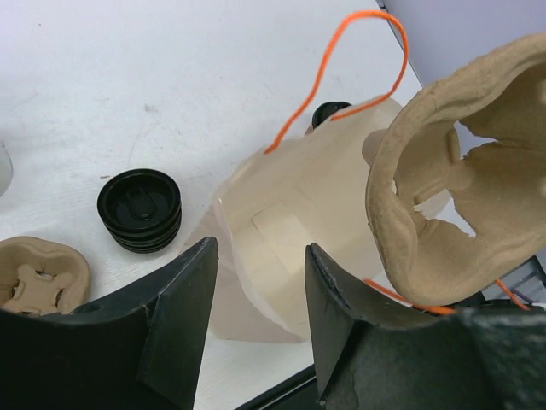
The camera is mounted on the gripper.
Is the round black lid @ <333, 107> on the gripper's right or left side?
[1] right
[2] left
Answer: 1
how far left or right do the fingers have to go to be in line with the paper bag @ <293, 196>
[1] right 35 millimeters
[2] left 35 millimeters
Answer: 1
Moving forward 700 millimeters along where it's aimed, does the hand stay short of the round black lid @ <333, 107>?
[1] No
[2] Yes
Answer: 1
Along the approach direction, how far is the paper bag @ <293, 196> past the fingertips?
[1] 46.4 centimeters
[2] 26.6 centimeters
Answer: 2
